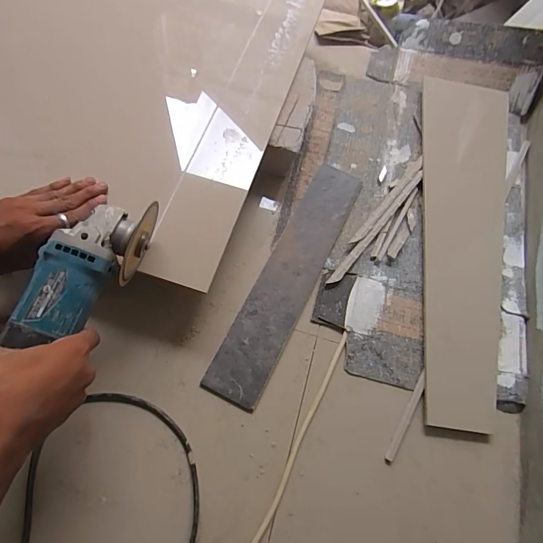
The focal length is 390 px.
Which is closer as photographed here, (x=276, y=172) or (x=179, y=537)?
(x=179, y=537)

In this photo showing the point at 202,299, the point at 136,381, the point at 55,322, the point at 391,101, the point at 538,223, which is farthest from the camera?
the point at 391,101

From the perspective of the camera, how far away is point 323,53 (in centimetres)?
76.8

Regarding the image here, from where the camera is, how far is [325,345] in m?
0.535

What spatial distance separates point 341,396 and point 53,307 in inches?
14.05

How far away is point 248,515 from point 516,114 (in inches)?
31.69

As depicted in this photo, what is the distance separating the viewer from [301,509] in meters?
0.460

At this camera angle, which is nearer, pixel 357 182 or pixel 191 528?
pixel 191 528

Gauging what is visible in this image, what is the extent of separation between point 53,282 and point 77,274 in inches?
0.86

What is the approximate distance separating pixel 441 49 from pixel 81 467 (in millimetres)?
904

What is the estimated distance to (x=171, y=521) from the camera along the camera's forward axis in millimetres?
442

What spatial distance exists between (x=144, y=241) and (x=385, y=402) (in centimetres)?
36.7

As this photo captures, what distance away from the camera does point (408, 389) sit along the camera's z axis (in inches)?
20.44

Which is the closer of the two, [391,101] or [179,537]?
[179,537]

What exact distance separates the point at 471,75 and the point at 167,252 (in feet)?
2.172

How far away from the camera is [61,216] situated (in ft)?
1.511

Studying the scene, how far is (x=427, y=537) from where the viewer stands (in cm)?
45.3

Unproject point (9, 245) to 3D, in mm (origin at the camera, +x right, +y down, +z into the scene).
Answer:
(-289, -29, 425)

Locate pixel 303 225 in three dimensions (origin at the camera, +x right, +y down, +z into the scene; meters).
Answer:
(0.050, -0.072, 0.594)

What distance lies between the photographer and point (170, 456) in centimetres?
47.0

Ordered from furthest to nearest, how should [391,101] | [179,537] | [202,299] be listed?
[391,101], [202,299], [179,537]

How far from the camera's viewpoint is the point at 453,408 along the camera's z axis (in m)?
0.504

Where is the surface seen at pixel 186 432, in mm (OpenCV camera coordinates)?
(-105, 200, 481)
